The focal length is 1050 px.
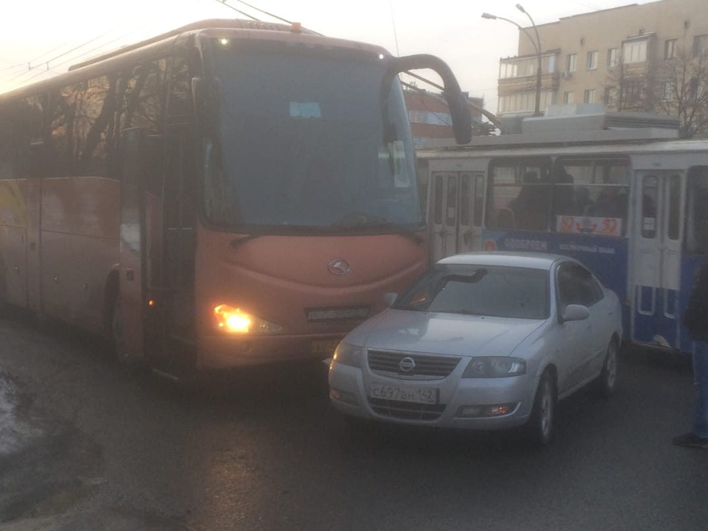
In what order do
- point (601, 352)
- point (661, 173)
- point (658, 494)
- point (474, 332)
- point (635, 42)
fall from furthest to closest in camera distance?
point (635, 42)
point (661, 173)
point (601, 352)
point (474, 332)
point (658, 494)

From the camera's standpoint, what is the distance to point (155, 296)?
401 inches

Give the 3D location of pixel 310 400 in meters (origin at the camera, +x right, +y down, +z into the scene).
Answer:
(-0.43, 1.34, 10.51)

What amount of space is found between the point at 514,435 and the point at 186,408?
10.8 ft

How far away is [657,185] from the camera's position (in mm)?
13207

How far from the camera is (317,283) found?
9.76 meters

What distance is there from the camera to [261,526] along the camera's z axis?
6435 mm

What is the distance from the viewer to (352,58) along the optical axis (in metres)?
10.4

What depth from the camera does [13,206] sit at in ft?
50.2

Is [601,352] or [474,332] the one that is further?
[601,352]

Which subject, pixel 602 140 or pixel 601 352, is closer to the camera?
pixel 601 352

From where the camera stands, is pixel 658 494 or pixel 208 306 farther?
pixel 208 306

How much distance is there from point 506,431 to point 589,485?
4.10ft

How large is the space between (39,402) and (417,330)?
4.00 meters

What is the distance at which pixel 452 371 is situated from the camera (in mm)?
7974

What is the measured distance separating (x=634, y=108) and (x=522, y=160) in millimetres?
31568

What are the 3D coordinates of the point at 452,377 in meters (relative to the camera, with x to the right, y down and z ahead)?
(0.75, 0.84, 7.95)

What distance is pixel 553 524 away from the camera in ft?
21.4

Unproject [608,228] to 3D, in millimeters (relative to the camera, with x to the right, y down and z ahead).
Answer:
(3443, -499, 14129)

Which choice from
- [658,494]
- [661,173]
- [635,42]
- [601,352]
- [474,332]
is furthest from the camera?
[635,42]

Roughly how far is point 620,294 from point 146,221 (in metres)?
6.55

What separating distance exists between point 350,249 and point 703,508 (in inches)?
167

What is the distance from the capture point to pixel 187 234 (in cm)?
966
